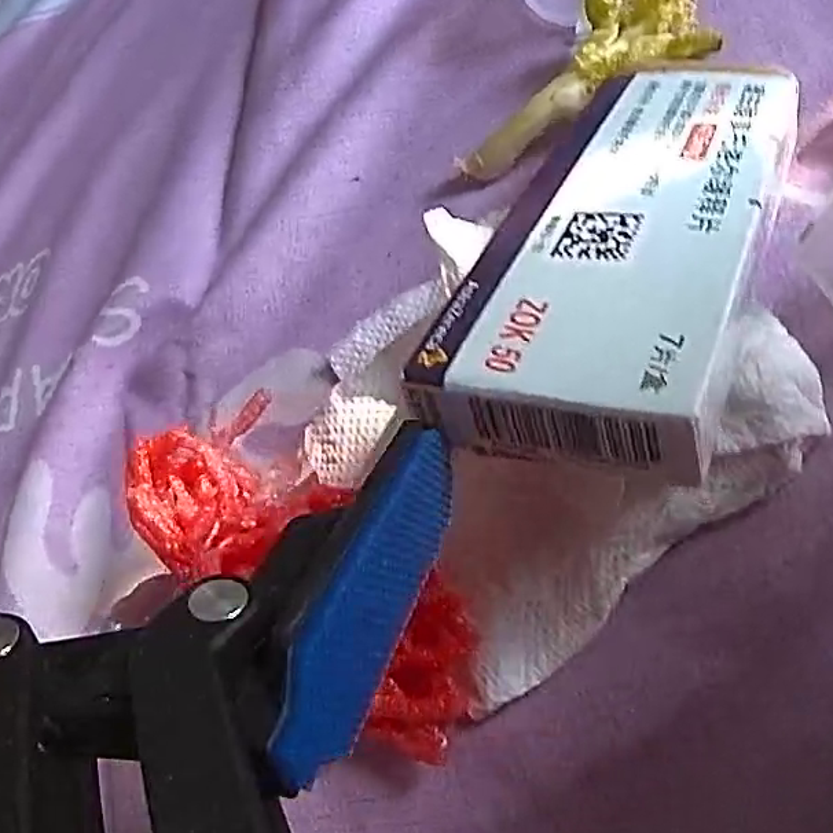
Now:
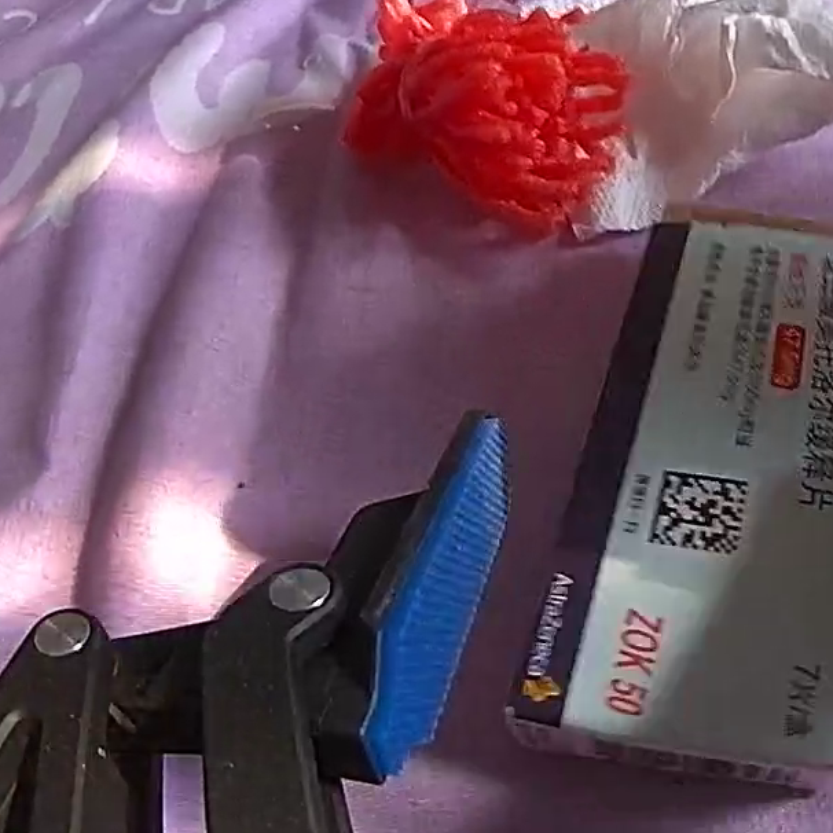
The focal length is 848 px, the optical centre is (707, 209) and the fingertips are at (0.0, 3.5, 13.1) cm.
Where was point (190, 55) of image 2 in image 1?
[28, 510]
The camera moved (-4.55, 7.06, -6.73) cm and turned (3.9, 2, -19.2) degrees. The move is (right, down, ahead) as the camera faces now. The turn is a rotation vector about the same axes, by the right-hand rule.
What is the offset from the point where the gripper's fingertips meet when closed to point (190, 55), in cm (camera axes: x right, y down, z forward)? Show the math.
Same point in image 1: (28, 510)
Lens distortion: too large to triangulate
Estimated depth ≈ 21.3 cm
Right of the camera ≈ -15.2 cm
Down from the camera ≈ -4.5 cm
From the fingertips = (right, down, depth) - fingertips = (-15.2, -4.5, 21.3) - (0.0, 3.5, 13.1) = (-15.2, -8.0, 8.2) cm
Between the fingers? no
